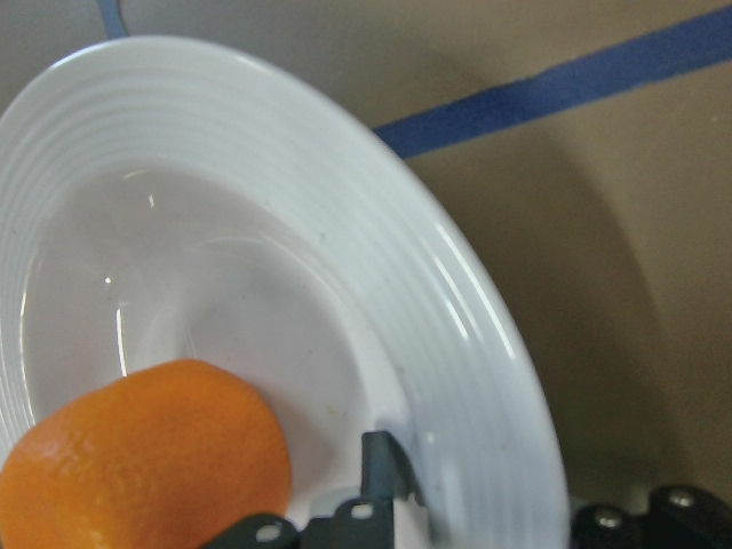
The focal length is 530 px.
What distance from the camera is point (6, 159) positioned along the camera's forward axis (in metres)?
0.156

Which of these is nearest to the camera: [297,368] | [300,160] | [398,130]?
[300,160]

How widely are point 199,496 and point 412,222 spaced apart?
0.086 metres

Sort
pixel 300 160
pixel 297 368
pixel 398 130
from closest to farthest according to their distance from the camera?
pixel 300 160, pixel 398 130, pixel 297 368

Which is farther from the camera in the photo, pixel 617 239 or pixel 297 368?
pixel 297 368

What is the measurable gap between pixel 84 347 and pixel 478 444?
0.147 m

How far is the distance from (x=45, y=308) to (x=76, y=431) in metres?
0.071

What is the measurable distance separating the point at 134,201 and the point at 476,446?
0.379 ft

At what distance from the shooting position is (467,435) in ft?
0.360

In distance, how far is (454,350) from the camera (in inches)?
4.18

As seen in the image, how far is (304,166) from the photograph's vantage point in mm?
114

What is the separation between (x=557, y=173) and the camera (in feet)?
0.396

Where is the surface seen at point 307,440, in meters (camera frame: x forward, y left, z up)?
(0.160, 0.020, -0.052)

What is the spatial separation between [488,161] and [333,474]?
3.97 inches

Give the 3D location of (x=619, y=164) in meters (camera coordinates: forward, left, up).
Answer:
(0.115, -0.054, 0.023)

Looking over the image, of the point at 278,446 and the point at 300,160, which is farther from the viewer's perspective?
the point at 278,446

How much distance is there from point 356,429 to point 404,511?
0.090 feet

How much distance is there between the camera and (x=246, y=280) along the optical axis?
15.7 centimetres

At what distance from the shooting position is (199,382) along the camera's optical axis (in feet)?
0.501

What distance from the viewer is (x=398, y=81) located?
134 millimetres

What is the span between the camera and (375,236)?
0.359ft

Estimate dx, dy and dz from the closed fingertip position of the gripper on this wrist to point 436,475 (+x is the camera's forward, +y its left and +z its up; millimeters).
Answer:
(-42, -3, 15)

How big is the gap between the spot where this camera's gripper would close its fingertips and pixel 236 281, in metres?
0.077

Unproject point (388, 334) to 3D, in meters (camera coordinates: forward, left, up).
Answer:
(0.116, -0.003, -0.014)

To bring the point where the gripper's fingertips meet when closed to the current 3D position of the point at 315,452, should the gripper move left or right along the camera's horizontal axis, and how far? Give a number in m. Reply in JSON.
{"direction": "left", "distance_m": 0.028}

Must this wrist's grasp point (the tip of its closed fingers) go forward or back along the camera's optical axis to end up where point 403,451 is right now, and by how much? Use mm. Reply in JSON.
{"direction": "back", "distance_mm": 27}
